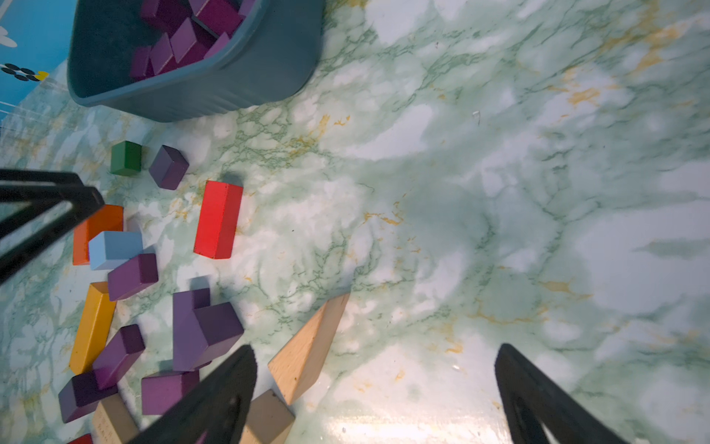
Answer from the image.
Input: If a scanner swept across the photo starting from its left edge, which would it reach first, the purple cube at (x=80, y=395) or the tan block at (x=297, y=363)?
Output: the purple cube
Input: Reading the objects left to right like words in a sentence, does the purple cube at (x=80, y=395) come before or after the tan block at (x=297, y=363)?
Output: before
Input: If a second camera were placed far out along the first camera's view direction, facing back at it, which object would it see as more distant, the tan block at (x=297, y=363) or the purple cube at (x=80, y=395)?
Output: the tan block
